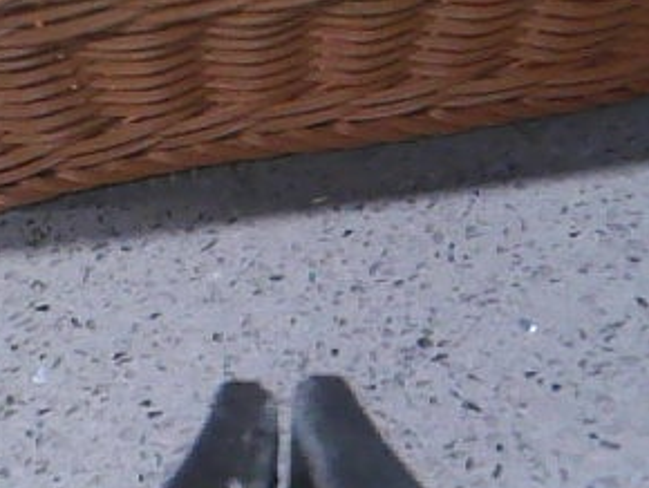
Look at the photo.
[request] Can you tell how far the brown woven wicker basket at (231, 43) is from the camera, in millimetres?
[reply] 205 mm
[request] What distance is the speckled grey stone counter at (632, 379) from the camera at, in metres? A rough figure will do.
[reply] 0.18 m
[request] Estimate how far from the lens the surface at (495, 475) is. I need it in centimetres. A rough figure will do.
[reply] 17 cm
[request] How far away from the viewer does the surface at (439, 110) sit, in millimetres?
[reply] 234 mm
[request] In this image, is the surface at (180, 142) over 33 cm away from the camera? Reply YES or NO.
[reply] NO
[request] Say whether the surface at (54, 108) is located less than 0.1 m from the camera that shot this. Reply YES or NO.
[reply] NO
